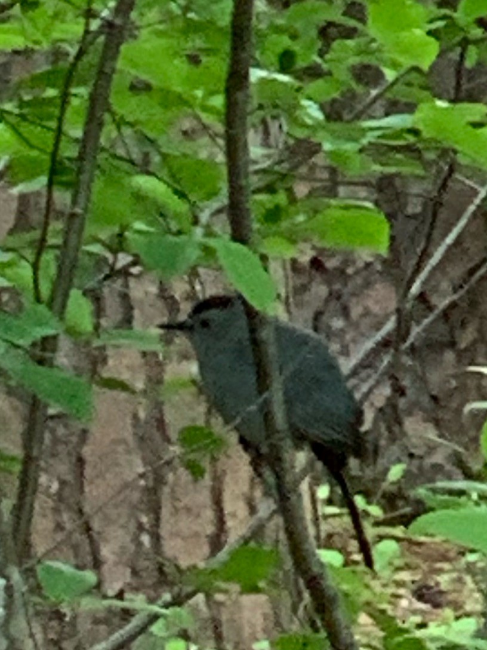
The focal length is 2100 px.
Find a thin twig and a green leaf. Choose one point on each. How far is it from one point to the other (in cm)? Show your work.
Thin twig: at (56, 146), depth ≈ 102.4 cm
Green leaf: at (350, 227), depth ≈ 109.0 cm
Difference in the image plane ≈ 15.1 cm
Depth difference = 109.0 − 102.4 = 6.6 cm
Distance = √(difference in the image plane² + depth difference²) = √(15.1² + 6.6²) = 16.5 cm
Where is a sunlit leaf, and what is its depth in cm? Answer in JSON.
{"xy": [245, 273], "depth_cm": 95.8}
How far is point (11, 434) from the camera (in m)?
1.492
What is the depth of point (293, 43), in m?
1.104
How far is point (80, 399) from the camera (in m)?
0.898
